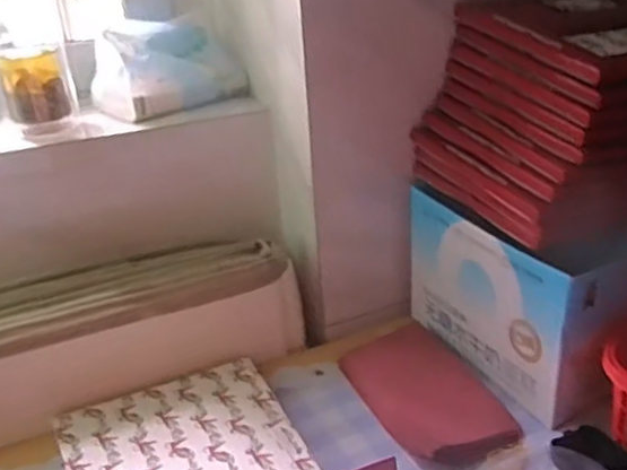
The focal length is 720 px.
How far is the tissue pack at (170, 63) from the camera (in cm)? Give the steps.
Endpoints: (91, 84), (248, 84)
Physical size ≈ 16.0 cm
Size in pixels = 248 - 91 = 157 px
Distance from the camera = focal length * physical size / size in pixels = 720 * 16.0 / 157 = 73.4 cm
